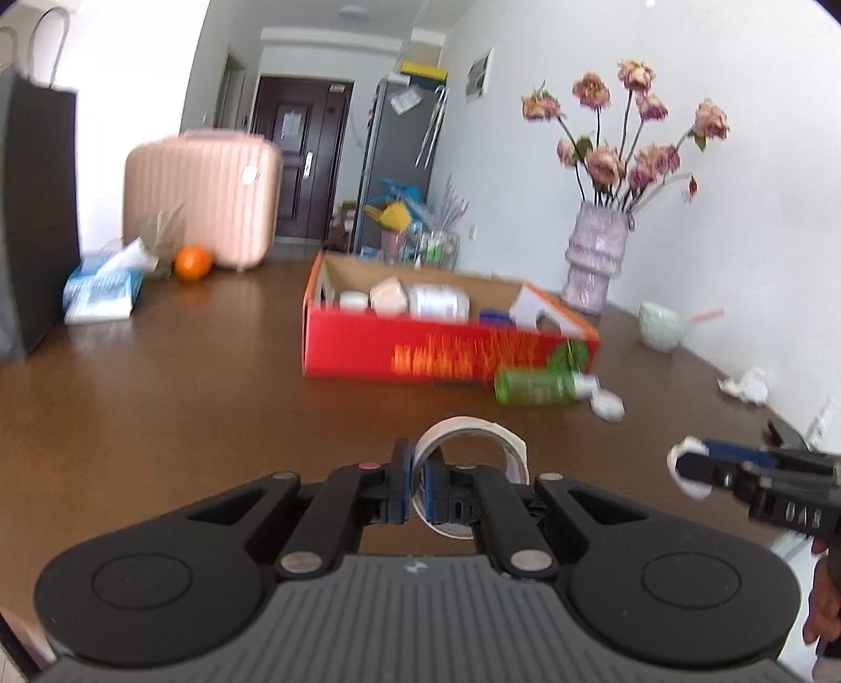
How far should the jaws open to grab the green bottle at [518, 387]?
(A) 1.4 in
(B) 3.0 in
(A)
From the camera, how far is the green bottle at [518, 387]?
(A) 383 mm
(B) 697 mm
(A)
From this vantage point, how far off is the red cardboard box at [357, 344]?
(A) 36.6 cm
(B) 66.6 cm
(A)
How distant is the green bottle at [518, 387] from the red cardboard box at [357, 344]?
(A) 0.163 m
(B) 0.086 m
(A)
